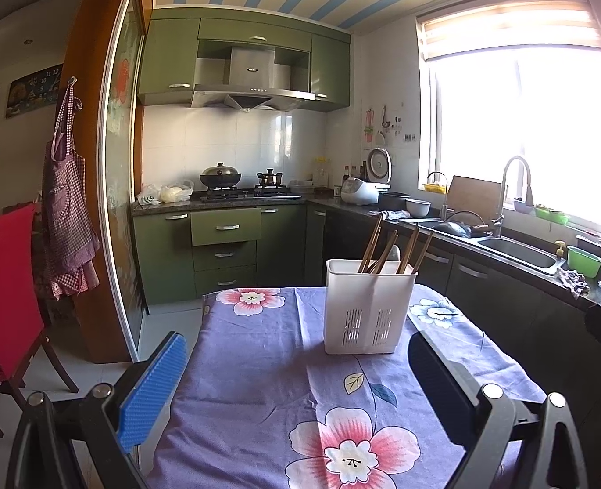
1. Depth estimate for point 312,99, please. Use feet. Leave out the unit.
6.3
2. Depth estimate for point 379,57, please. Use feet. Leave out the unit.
6.0
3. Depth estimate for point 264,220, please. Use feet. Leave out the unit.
6.4
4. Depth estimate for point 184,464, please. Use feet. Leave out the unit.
0.7
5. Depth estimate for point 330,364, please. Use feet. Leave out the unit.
1.4
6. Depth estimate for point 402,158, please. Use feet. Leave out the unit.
6.0
